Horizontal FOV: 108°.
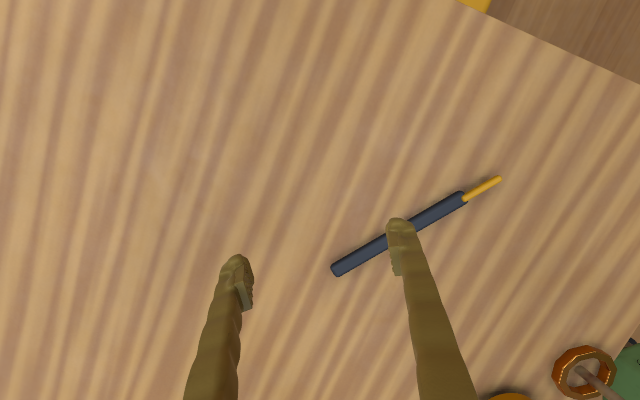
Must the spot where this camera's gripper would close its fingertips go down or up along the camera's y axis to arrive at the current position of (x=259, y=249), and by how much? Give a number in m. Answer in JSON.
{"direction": "down", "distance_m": 0.037}

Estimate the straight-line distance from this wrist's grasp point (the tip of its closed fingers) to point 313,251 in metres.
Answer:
0.188

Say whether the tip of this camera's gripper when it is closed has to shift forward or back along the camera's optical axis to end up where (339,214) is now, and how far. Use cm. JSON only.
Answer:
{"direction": "forward", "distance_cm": 17.4}

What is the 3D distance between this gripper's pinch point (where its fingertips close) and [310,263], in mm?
197

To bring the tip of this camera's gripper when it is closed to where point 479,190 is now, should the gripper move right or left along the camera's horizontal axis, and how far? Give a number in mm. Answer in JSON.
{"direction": "right", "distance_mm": 219}

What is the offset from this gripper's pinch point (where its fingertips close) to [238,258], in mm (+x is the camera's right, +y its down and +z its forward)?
(-53, 2, -12)

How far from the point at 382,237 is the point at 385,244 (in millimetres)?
11

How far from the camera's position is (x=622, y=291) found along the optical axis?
14.76 inches

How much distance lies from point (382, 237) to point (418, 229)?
0.170ft

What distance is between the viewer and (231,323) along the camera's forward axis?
10.0 cm

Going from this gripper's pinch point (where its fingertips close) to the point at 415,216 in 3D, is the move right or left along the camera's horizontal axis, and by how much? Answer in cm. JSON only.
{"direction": "right", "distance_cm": 13.7}

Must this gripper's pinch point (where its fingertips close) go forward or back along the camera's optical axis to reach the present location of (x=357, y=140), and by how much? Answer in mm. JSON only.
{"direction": "forward", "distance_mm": 155}

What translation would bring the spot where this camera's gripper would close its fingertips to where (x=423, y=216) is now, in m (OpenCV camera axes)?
(0.147, -0.014, 0.163)

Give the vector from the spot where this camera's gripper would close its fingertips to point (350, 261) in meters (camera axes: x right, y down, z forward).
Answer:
(0.045, 0.052, 0.173)

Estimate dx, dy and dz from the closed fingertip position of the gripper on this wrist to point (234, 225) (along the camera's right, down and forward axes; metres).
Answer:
(-0.124, 0.000, 0.174)

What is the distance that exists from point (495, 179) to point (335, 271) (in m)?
0.254

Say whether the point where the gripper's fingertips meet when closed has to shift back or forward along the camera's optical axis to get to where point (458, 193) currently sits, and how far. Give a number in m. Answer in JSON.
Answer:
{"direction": "forward", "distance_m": 0.160}

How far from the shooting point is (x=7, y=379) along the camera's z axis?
0.384m

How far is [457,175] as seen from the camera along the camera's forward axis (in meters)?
0.336

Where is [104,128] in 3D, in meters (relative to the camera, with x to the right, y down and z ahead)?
(-0.289, -0.096, 0.316)
